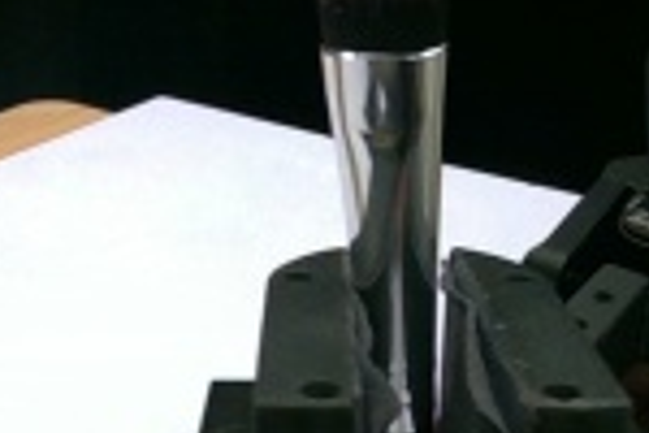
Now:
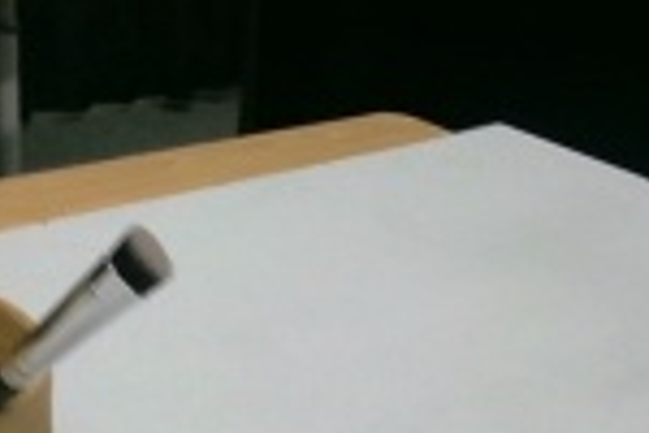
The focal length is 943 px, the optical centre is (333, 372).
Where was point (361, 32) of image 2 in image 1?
[48, 1]
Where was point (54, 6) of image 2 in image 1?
out of view
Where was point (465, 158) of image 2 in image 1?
[114, 150]
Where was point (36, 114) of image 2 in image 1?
out of view
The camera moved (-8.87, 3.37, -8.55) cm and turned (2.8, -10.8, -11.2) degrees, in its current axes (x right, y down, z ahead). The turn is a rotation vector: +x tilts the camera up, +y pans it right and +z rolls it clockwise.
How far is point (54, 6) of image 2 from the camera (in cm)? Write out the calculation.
Same point in image 1: out of view, so can't triangulate
Estimated depth ≈ 230.2 cm
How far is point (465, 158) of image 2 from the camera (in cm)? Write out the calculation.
Same point in image 1: (114, 150)
Lens distortion: small
Corrected for the turn = (114, 150) rotated by (-2.8, 10.8, 11.2) degrees = (337, 182)
Disparity in x = 337 - 465 = -128 px
Pixels from centre = 337 - 333 = 4 px
Depth = (focal length × move right - pixels from centre × move ahead) / disparity = (943 × (-8.87) - 4 × (-8.55)) / (-128) = (-8364.41 - (-34.2)) / (-128) = -8330.21 / (-128) = 65.1 cm
